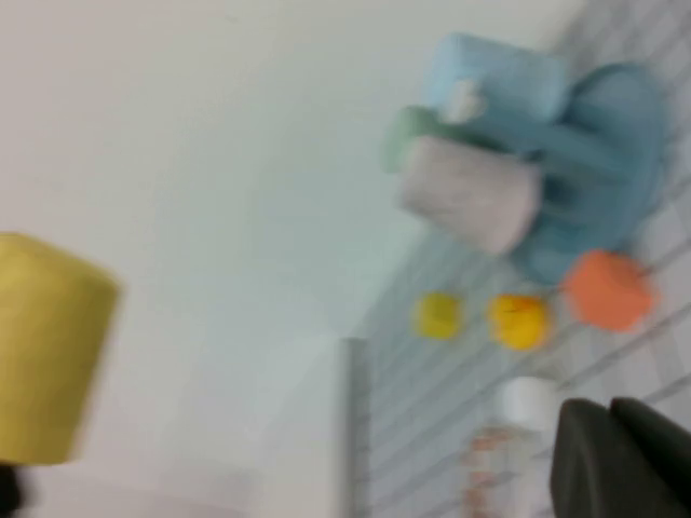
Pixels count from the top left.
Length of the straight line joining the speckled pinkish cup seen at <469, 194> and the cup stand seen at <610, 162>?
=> Approx. 3.4 inches.
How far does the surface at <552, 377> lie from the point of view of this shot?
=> Approx. 17.2 inches.
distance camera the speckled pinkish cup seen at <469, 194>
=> Approx. 17.0 inches.
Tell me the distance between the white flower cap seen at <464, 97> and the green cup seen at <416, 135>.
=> Approx. 2.5 inches.
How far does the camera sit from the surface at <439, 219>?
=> Approx. 17.8 inches.
